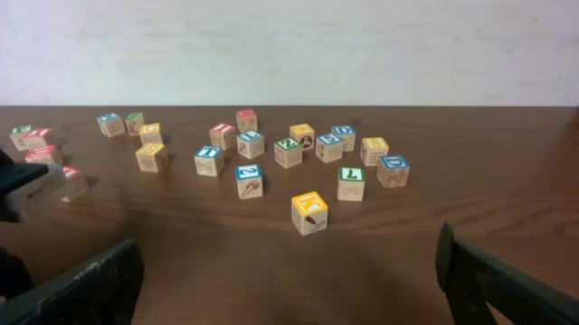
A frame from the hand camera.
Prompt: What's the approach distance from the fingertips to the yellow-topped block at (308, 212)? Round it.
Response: 18 centimetres ahead.

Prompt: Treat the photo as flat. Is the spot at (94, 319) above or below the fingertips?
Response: The spot at (94, 319) appears below the fingertips in the photo.

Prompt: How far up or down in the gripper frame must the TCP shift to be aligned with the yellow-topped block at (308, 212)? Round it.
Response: Move the gripper 10 centimetres down.

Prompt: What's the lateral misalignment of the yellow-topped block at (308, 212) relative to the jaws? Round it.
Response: Best guess: 2 centimetres to the right.

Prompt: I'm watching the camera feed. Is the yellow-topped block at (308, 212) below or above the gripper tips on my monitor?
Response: The yellow-topped block at (308, 212) appears above the gripper tips in the shot.

